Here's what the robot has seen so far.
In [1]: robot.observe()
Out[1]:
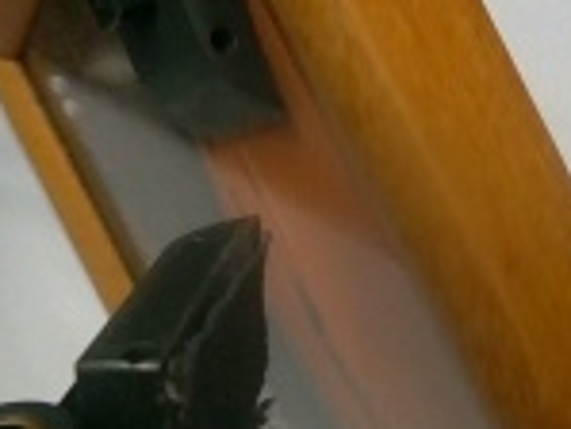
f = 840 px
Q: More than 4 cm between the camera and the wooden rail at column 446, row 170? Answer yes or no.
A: yes
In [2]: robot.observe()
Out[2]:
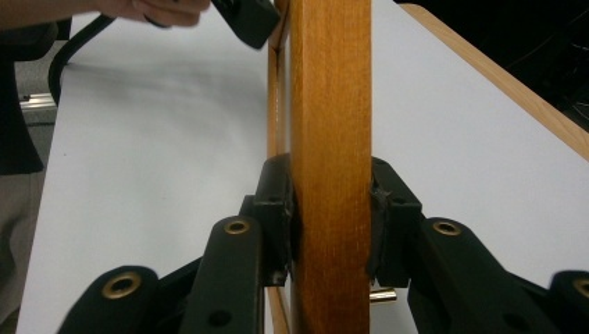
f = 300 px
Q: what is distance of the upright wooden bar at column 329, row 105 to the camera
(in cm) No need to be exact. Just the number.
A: 8
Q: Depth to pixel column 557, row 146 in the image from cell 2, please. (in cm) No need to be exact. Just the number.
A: 33
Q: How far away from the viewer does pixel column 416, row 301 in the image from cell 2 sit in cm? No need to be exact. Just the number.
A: 7
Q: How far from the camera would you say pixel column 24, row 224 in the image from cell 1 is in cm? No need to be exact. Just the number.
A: 29
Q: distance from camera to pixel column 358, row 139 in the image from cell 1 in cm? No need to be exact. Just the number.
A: 8
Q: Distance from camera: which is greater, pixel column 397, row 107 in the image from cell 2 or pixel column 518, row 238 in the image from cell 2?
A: pixel column 397, row 107 in the image from cell 2
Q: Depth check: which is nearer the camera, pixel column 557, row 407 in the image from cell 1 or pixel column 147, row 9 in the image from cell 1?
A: pixel column 557, row 407 in the image from cell 1
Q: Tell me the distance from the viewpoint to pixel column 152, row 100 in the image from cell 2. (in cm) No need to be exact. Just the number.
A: 30
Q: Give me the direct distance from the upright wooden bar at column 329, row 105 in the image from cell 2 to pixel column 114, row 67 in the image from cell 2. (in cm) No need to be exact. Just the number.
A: 34
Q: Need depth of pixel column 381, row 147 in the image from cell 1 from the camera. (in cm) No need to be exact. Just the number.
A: 8
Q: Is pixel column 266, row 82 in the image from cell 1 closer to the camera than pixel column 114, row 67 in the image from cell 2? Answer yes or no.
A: yes
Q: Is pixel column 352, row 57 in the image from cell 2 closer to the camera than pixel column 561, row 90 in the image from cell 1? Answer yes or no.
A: yes
